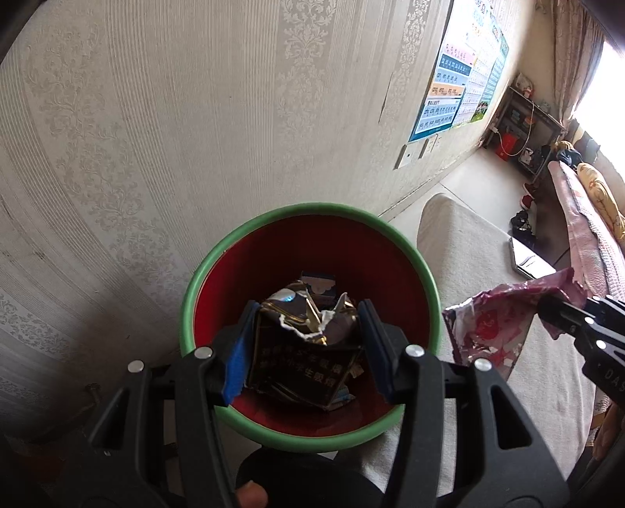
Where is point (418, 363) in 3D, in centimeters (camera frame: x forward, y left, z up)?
(6.8, -3.6, -4.0)

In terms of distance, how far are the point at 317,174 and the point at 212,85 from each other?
0.870 ft

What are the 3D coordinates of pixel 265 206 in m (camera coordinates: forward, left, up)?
(0.386, 0.075, 0.064)

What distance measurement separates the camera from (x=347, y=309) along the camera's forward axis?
110 millimetres

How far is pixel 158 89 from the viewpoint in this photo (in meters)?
0.15

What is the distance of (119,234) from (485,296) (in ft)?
1.18

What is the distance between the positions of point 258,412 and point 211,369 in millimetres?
128

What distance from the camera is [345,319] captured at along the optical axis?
0.343 ft

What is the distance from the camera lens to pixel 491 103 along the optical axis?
108.9 cm

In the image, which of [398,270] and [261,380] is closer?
[261,380]

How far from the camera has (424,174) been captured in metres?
0.93

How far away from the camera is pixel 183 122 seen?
19.8cm

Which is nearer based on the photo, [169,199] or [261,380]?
[261,380]

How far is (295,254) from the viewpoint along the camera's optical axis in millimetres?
310

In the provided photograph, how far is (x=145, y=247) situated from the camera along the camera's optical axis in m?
0.26

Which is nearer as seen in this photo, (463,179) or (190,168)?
(190,168)

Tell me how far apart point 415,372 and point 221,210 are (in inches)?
12.55
